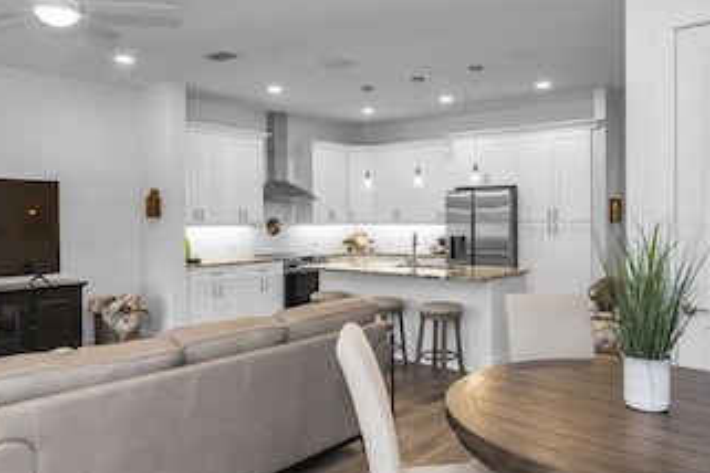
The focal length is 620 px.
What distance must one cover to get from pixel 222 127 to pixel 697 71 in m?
5.45

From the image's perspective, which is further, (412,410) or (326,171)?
(326,171)

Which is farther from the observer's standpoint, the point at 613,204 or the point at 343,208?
the point at 343,208

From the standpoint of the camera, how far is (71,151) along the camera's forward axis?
21.1 ft

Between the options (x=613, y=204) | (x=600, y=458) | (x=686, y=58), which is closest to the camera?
(x=600, y=458)

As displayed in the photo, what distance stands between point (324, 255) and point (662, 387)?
7.49 meters

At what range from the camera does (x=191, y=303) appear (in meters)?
6.79

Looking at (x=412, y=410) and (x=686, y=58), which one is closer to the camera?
(x=686, y=58)

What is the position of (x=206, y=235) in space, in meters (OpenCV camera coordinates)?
(-1.82, 0.00, 7.79)

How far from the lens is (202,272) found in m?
6.94

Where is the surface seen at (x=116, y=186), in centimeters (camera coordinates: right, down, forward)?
(-254, -52, 679)

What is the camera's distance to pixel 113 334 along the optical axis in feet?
20.5

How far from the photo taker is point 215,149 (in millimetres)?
7320

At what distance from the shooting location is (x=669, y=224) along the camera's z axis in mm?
3253

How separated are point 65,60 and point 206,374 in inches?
168

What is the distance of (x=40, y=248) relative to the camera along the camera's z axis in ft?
19.5

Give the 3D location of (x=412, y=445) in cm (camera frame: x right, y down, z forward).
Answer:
(36, 130, 377)

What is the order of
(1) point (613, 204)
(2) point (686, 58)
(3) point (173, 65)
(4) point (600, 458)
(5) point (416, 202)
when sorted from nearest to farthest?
1. (4) point (600, 458)
2. (2) point (686, 58)
3. (3) point (173, 65)
4. (1) point (613, 204)
5. (5) point (416, 202)

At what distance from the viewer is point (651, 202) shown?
3307 mm

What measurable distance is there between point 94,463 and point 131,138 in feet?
17.0

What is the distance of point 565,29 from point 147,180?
4502 mm

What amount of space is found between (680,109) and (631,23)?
22.8 inches

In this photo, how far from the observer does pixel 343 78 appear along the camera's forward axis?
254 inches
